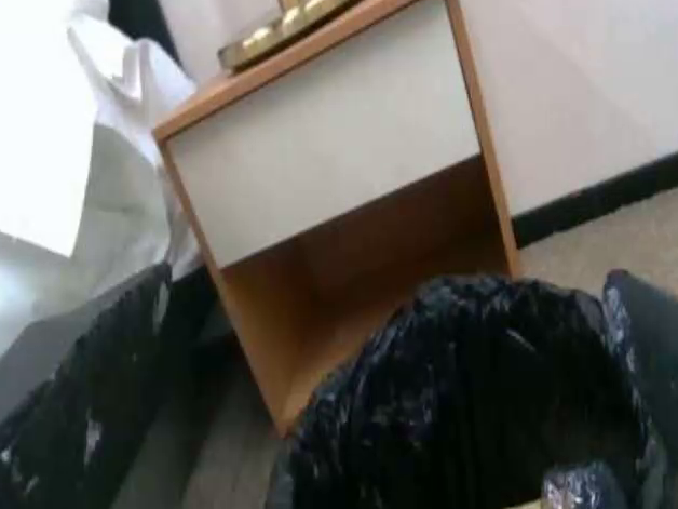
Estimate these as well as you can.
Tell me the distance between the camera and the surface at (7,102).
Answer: 40.1 centimeters
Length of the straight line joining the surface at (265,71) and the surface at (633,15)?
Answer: 58.9 centimeters
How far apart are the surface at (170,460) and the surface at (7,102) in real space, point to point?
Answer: 56.3 centimeters
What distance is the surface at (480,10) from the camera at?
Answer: 83.8 centimeters
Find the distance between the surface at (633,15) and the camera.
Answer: 80.4 centimeters
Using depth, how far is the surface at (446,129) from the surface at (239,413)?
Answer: 57.7 centimeters
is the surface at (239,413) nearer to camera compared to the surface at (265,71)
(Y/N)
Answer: N
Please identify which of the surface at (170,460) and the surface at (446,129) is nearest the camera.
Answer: the surface at (446,129)
